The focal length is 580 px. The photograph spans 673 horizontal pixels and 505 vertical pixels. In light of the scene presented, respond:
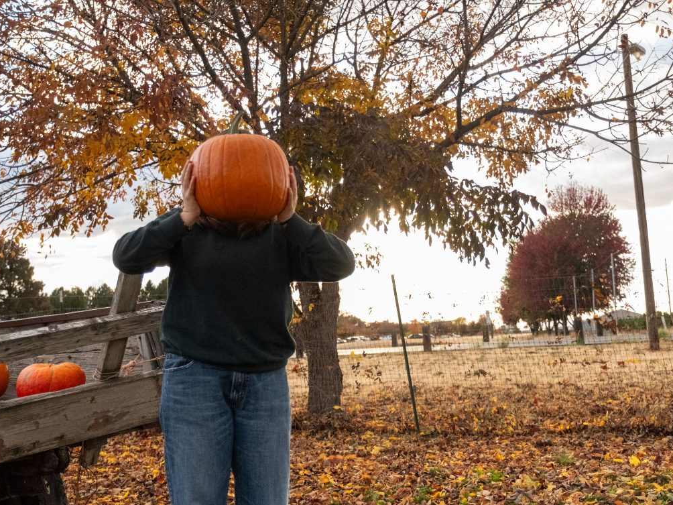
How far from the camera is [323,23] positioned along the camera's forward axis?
7.60m

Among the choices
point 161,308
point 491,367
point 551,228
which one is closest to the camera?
point 161,308

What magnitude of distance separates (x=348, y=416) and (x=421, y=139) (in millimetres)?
3871

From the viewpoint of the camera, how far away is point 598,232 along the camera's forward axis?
32.2m

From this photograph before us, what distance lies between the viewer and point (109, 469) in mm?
6387

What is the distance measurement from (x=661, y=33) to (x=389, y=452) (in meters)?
6.29

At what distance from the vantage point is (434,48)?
26.9 ft

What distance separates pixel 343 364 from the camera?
1415 cm

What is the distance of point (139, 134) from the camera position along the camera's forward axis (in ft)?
22.0

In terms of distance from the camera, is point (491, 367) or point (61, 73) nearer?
point (61, 73)

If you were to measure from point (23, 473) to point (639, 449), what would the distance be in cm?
555

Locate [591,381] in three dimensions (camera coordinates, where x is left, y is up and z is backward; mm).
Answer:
(-4350, -2194, -9917)

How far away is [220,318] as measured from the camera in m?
1.90

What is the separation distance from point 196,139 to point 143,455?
3.82 m

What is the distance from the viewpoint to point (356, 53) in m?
7.10

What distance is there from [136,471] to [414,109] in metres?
5.52

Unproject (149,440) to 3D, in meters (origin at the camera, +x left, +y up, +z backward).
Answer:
(2.56, -2.57, -7.97)

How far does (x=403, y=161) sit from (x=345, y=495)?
3118 mm

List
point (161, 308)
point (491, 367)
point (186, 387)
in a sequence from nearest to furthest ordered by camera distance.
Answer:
point (186, 387) → point (161, 308) → point (491, 367)

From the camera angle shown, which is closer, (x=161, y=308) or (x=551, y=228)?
(x=161, y=308)

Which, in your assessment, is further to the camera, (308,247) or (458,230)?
(458,230)

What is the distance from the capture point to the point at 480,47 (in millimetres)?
7811

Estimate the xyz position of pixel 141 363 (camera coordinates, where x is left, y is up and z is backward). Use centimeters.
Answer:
(102, -58, -306)
